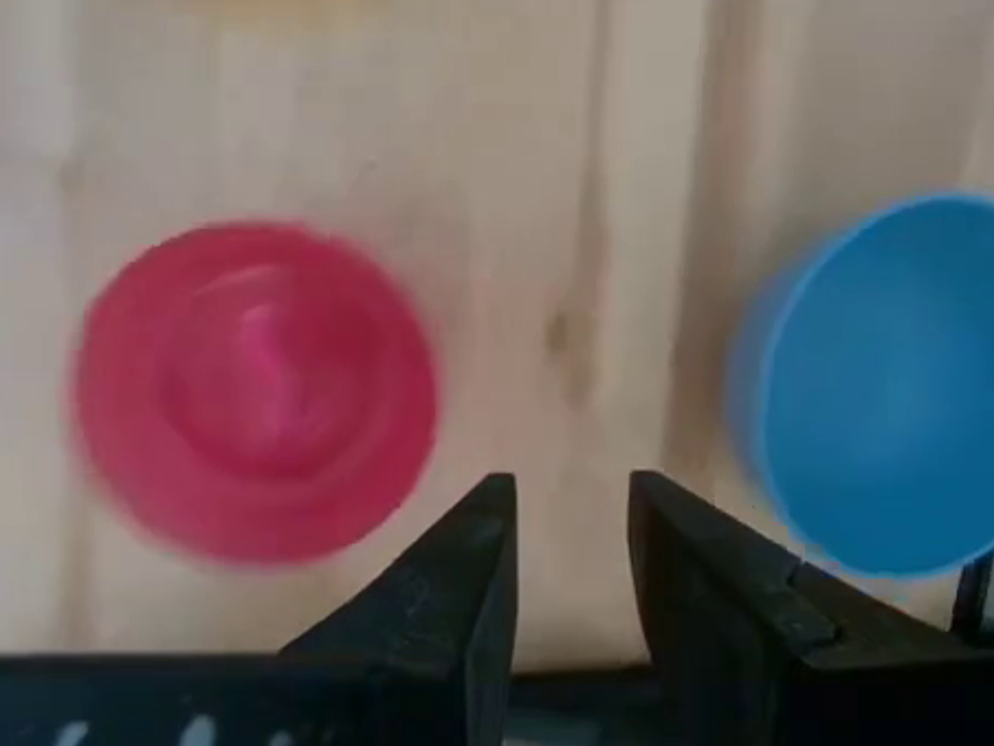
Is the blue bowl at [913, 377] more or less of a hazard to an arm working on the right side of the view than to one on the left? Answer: more
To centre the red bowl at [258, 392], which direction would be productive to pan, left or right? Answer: left
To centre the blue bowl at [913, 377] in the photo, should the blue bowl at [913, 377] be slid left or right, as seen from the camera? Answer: left
